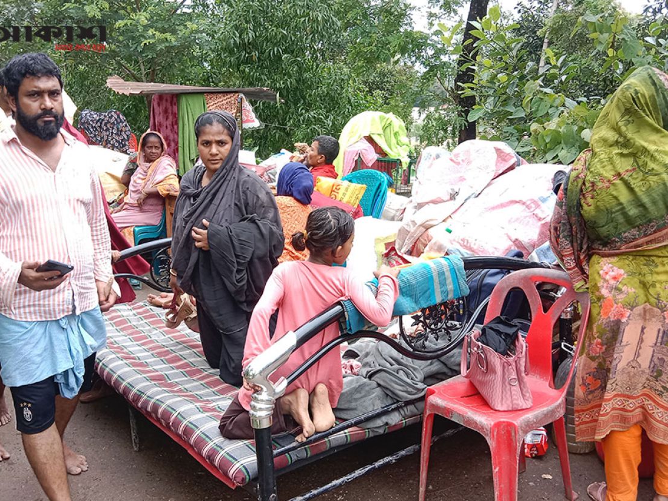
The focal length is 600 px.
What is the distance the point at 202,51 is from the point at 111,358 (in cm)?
1020

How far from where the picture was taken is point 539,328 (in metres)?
2.79

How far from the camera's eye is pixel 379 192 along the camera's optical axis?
255 inches

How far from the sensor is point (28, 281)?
2.11 m

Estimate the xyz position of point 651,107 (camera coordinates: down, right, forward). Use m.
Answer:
(-0.56, 1.24, 2.35)

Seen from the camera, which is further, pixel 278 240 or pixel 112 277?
pixel 278 240

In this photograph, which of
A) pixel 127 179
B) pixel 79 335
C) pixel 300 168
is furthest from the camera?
pixel 127 179

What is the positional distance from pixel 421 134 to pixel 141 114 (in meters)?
5.89

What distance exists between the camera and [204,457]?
7.81 ft

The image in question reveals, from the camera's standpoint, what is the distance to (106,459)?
10.4 ft

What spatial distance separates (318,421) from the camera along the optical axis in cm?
242

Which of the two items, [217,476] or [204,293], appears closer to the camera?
[217,476]

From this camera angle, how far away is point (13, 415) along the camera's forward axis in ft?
11.9

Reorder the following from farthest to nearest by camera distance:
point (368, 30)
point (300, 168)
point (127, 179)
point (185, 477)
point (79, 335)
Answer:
point (368, 30) → point (127, 179) → point (300, 168) → point (185, 477) → point (79, 335)

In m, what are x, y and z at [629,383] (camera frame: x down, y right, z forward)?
(0.55, 1.21, 2.48)

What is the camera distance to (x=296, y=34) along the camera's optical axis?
36.0ft

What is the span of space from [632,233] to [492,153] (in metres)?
2.87

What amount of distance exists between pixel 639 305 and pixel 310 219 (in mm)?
1363

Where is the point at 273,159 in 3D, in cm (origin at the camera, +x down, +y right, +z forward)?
(-133, -88, 869)

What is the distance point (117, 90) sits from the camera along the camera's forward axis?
766cm

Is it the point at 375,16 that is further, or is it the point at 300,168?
the point at 375,16

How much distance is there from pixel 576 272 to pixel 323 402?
125 cm

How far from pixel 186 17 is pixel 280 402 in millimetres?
11875
